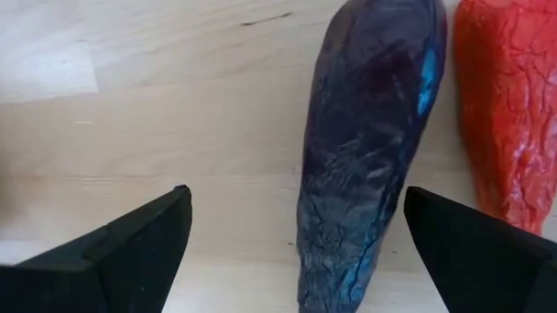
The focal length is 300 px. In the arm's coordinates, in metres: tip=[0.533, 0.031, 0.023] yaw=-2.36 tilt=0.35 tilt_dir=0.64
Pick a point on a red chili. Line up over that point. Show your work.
Red chili: at (503, 112)
Where the gripper would land: (299, 198)
Error right in the image ≈ 0.058 m
Error up in the image ≈ 0.036 m
Image right, in the arm's axes = (cos(yaw), sin(yaw)) = (cos(-2.36), sin(-2.36)) = (-0.710, -0.704)
Image up, in the arm's axes = (-sin(yaw), cos(yaw)) = (0.704, -0.710)
Move = error right × image right + error up × image up = 0.058 × (-0.710, -0.704) + 0.036 × (0.704, -0.710) = (-0.016, -0.066) m
New position = tip + move = (0.533, 0.031) + (-0.016, -0.066) = (0.517, -0.035) m
Length of the move = √((-0.016)² + (-0.066)²) = 0.068 m
Lined up already (within 0.02 m)? 0.068 ≥ 0.02, so no
